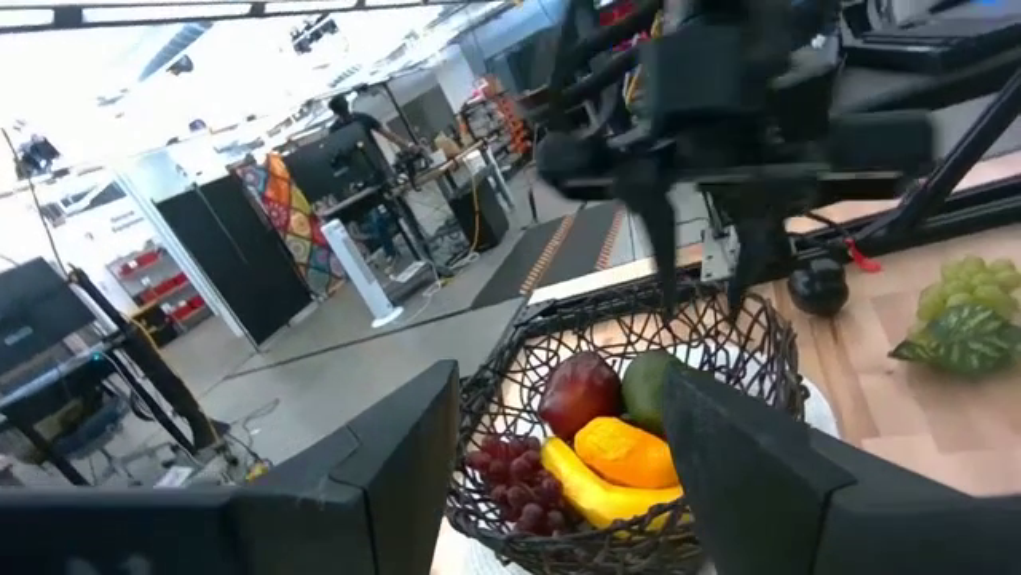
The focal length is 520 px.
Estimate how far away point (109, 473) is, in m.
3.284
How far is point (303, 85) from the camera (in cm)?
490.8
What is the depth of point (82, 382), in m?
2.575
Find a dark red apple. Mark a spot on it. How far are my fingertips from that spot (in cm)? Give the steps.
Where the fingertips would meet: pixel (562, 382), depth ≈ 11.0 cm
Dark red apple: pixel (583, 388), depth ≈ 48.2 cm
Ahead = object depth - fingertip depth = 48.2 - 11.0 = 37.2 cm
Right of the fingertips ≈ 5.3 cm
Down from the fingertips ≈ 7.1 cm
Distance = sqrt(ahead^2 + right^2 + down^2) = sqrt(37.2^2 + 5.3^2 + 7.1^2) = 38.2 cm
